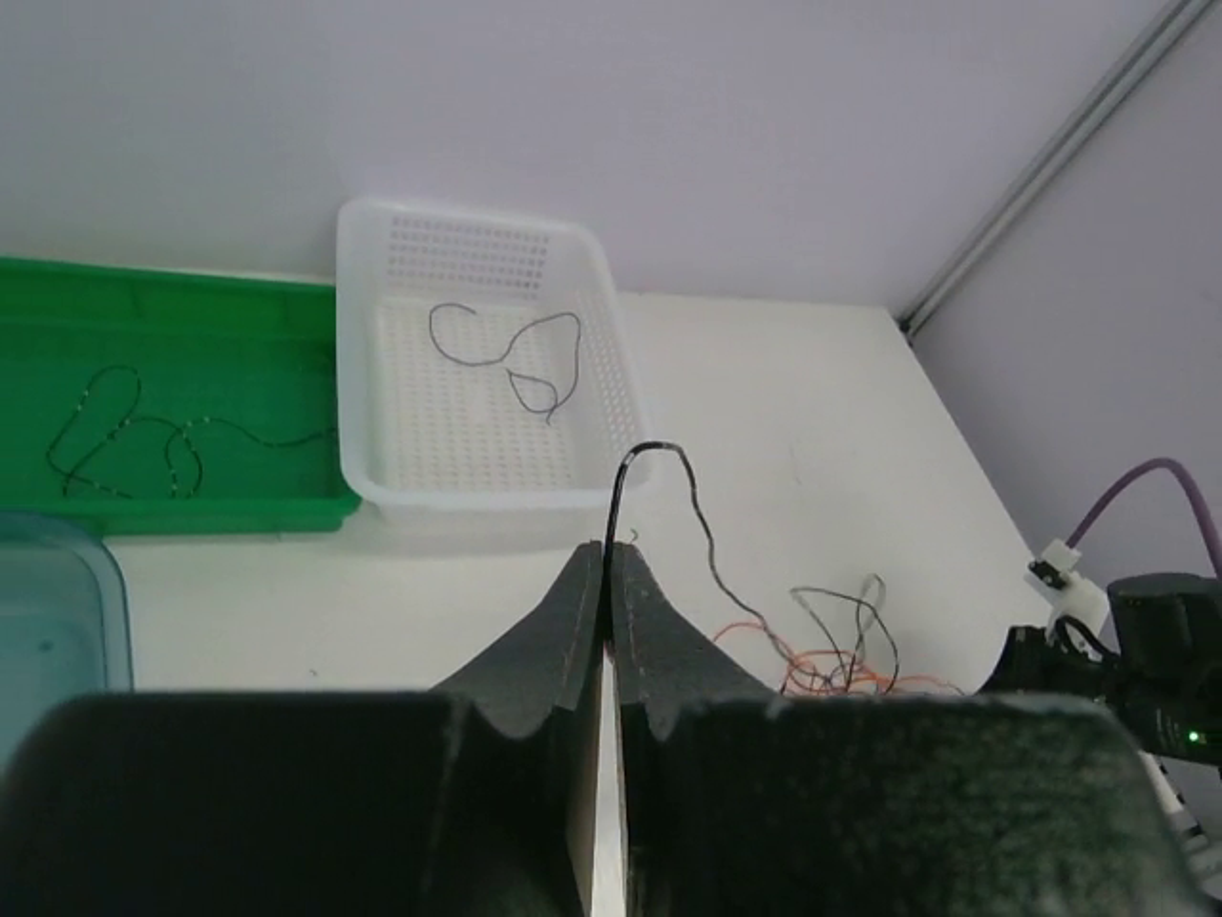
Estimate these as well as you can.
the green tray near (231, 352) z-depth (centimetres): 71.3
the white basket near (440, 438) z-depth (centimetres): 72.2
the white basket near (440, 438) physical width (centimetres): 26.5
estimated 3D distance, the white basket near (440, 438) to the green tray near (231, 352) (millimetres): 211
